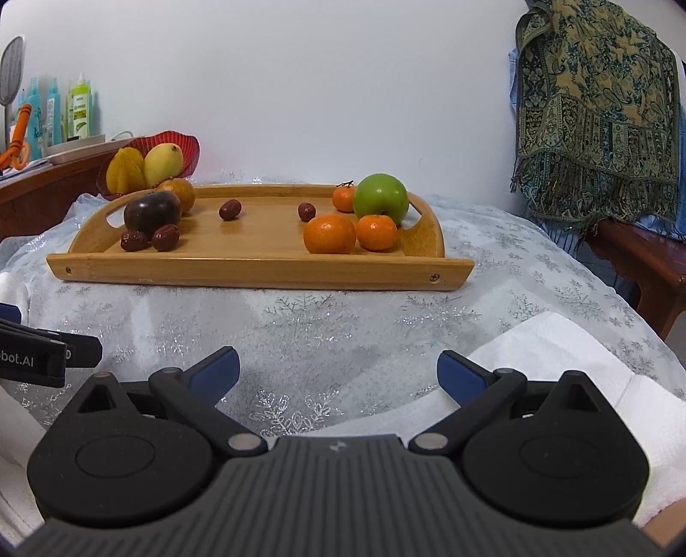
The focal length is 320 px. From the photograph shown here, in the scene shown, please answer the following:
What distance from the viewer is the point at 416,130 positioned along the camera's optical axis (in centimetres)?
64.9

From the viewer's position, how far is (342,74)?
60.3cm

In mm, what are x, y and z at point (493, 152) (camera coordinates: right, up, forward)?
(360, 286, 653)

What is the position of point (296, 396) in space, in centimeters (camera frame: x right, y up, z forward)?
(-2.2, -6.2, 15.3)

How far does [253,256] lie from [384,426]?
144mm

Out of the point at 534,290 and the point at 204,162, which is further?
the point at 204,162

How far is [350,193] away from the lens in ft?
1.208

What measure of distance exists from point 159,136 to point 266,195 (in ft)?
1.205

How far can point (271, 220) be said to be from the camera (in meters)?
0.345

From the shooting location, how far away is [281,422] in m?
0.140

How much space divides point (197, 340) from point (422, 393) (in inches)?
5.36

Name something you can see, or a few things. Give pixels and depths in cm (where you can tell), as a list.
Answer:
- starfruit (124, 169): 41.4 cm
- wooden bench (643, 265)
- red bowl (191, 150): 52.8 cm
- brown-orange fruit (178, 193)
- green apple (381, 199): 30.0 cm
- mango (163, 163): 45.0 cm

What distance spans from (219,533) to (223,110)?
79.2cm

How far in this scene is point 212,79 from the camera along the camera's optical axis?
612 millimetres

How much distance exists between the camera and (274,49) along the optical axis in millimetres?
580

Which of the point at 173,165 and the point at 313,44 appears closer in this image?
the point at 173,165

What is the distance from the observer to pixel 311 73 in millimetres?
605

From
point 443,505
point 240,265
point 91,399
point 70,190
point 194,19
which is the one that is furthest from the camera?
point 194,19
